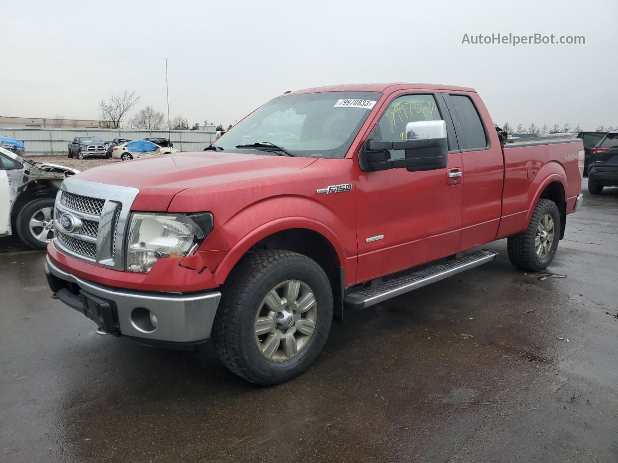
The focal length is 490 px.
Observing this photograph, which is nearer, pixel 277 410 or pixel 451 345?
pixel 277 410

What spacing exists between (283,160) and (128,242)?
121 cm

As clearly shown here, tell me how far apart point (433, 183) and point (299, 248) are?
4.33 feet

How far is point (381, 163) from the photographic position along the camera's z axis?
3.45 m

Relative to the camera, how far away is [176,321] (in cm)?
270

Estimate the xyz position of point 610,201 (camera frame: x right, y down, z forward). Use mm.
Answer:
(7656, -767, 12492)

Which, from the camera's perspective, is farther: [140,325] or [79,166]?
[79,166]

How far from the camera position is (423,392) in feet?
10.2

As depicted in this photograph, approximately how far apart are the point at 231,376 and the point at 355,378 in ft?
2.74

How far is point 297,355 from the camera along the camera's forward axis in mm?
3232

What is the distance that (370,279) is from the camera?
3730 mm

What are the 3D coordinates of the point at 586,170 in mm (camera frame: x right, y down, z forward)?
(9238, -2018, 16359)

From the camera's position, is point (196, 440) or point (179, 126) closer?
point (196, 440)

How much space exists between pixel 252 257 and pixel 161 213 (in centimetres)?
62

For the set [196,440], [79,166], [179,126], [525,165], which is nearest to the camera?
[196,440]

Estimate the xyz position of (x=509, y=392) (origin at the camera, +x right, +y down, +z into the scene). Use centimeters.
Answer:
(128, 102, 312)

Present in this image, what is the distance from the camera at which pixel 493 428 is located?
2.72 meters

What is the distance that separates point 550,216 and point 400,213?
113 inches

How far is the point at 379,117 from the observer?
12.2 feet

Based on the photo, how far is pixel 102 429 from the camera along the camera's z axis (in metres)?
2.72

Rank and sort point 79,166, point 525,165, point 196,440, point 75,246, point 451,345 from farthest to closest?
point 79,166 > point 525,165 > point 451,345 > point 75,246 > point 196,440

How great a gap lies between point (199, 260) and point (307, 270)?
0.74 meters

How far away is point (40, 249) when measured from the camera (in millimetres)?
7039
